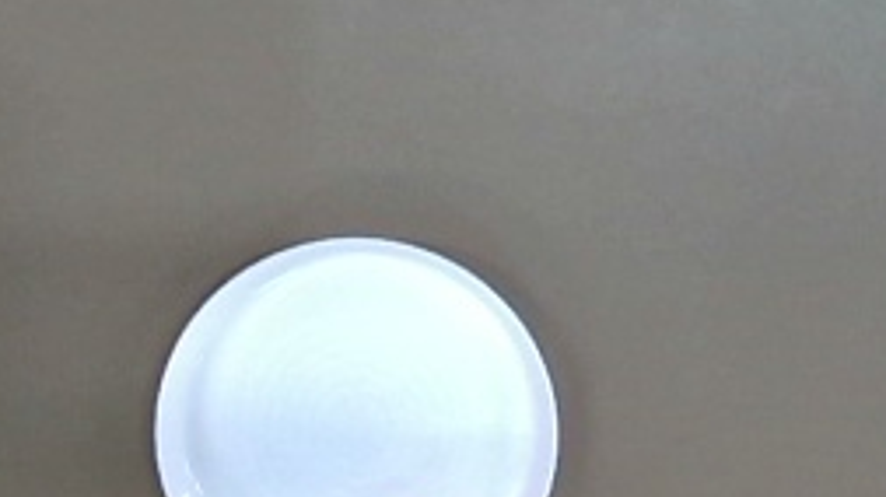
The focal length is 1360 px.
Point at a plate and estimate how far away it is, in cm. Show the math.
Position in the image: (355, 390)
Edge pixels: (155, 434), (555, 434)
Size in pixels = 555 - 155 = 400 px
Real size ≈ 18.3 cm
Distance from the camera = focal length * real size / size in pixels = 1360 * 18.3 / 400 = 62.2 cm
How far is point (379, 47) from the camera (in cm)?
61.7
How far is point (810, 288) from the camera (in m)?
0.633
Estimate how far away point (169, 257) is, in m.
0.628
